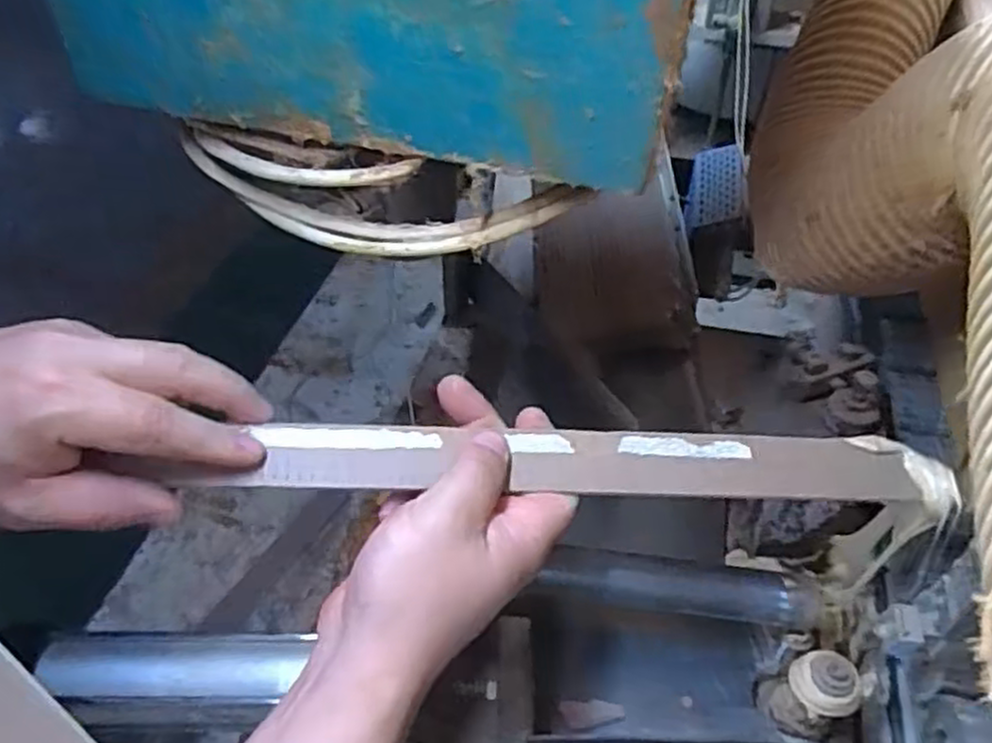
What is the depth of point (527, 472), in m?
0.368
